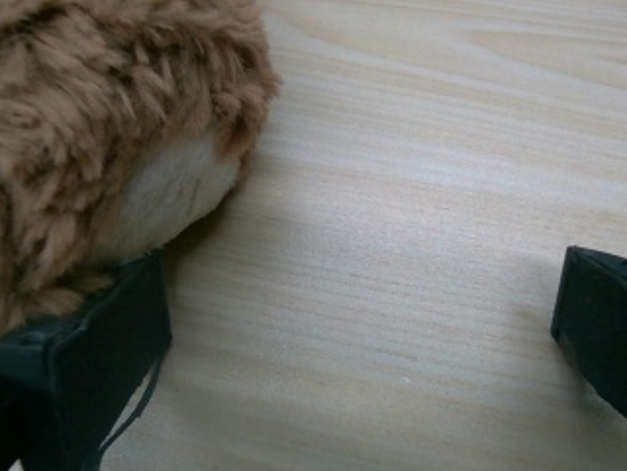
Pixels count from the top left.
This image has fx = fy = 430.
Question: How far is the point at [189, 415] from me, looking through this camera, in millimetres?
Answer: 95 millimetres

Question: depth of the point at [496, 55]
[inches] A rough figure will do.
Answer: 6 inches

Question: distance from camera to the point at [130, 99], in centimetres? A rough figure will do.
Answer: 6 centimetres

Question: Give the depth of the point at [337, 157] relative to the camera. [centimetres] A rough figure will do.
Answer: 12 centimetres

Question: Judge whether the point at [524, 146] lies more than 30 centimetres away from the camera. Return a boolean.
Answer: False

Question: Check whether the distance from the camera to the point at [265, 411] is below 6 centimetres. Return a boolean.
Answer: False

